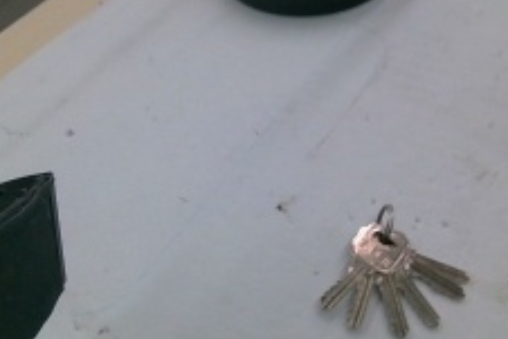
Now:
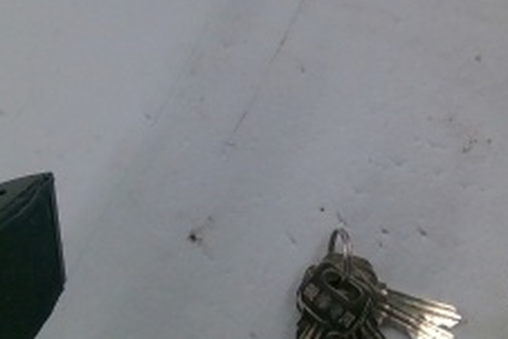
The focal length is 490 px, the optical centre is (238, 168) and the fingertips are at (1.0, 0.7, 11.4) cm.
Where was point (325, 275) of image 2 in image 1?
[373, 233]
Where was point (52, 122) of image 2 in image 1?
[190, 129]
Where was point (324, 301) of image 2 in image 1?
[370, 249]
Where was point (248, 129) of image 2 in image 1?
[325, 147]
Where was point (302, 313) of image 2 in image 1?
[353, 257]
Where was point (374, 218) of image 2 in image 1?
[410, 211]
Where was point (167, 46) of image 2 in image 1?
[275, 94]
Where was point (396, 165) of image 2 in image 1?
[428, 181]
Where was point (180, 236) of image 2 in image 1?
[271, 206]
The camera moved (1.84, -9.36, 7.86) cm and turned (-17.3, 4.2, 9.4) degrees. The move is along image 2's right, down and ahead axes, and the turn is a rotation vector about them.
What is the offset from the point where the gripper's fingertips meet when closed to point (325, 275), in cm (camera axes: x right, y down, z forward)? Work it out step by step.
Same point in image 1: (373, 233)
Lens distortion: small
Without the rotation = (373, 233) rotated by (17.3, -4.2, -9.4) degrees = (333, 65)
Shift in y = 65 - 275 = -210 px
Pixels from centre = 65 - 168 = -103 px
Depth = (focal length * move down - pixels from centre * move ahead) / shift = (490 * (-9.36) - (-103) * 7.86) / (-210) = (-4586.4 - (-809.58)) / (-210) = -3776.82 / (-210) = 18.0 cm
Right of the camera = (x - centre x) * depth / focal length = (325 - 238) * 18.0 / 490 = 3.2 cm
Down from the camera = (y - centre y) * depth / focal length = (275 - 168) * 18.0 / 490 = 3.9 cm
From the fingertips = (right, down, depth) - fingertips = (3.2, 3.9, 18.0) - (1.0, 0.7, 11.4) = (2.2, 3.2, 6.6) cm
If I closed now, would that point be between the fingertips? no
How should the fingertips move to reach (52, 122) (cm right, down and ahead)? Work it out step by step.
Same point in image 1: (190, 129)
Lens distortion: small
Without the rotation = (190, 129) rotated by (17.3, -4.2, -9.4) degrees = (129, -17)
Shift in y = -17 - 122 = -139 px
Pixels from centre = -17 - 168 = -185 px
Depth = (focal length * move down - pixels from centre * move ahead) / shift = (490 * (-9.36) - (-185) * 7.86) / (-139) = (-4586.4 - (-1454.1)) / (-139) = -3132.3 / (-139) = 22.5 cm
Right of the camera = (x - centre x) * depth / focal length = (52 - 238) * 22.5 / 490 = -8.5 cm
Down from the camera = (y - centre y) * depth / focal length = (122 - 168) * 22.5 / 490 = -2.1 cm
From the fingertips = (right, down, depth) - fingertips = (-8.5, -2.1, 22.5) - (1.0, 0.7, 11.4) = (-9.5, -2.8, 11.1) cm
If I closed now, would that point be between the fingertips? no
